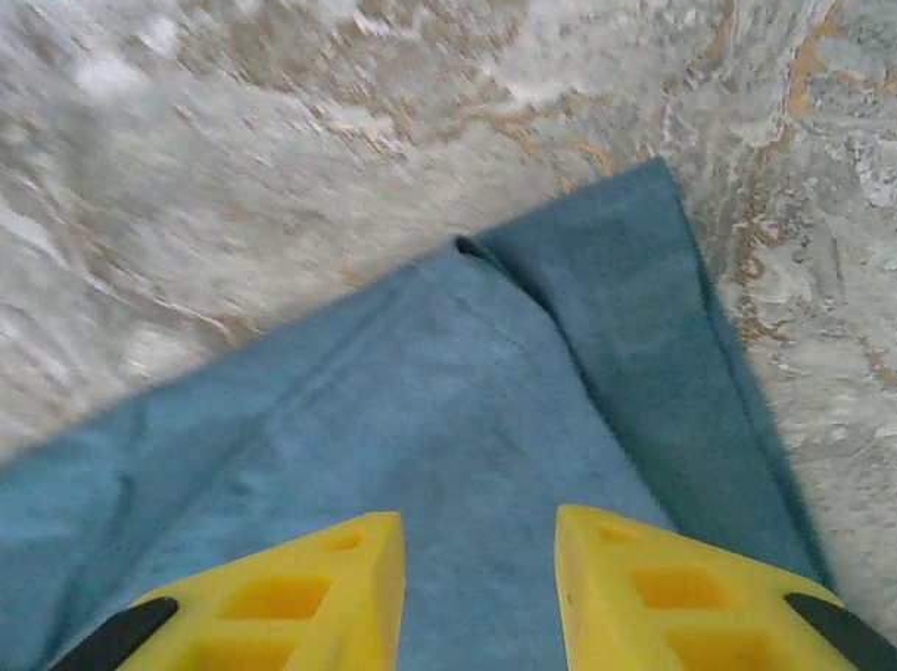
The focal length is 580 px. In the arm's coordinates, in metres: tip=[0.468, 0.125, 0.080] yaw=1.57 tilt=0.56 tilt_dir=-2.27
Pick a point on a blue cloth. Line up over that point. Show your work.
Blue cloth: pixel (551, 362)
Going straight down, the gripper lands at: (579, 435)
Error right in the image ≈ -0.006 m
Error up in the image ≈ 0.019 m
Image right, in the arm's axes = (cos(yaw), sin(yaw)) = (cos(1.57), sin(1.57)) = (0.001, 1.000)
Image up, in the arm's axes = (-sin(yaw), cos(yaw)) = (-1.000, 0.001)
Move = error right * image right + error up * image up = -0.006 * (0.001, 1.000) + 0.019 * (-1.000, 0.001) = (-0.019, -0.006) m
Target = tip + move = (0.468, 0.125) + (-0.019, -0.006) = (0.449, 0.119) m
Length of the move = sqrt((-0.019)^2 + (-0.006)^2) = 0.01992 m
Lined up before the move (within 0.02 m)? 0.01992 < 0.02, so yes
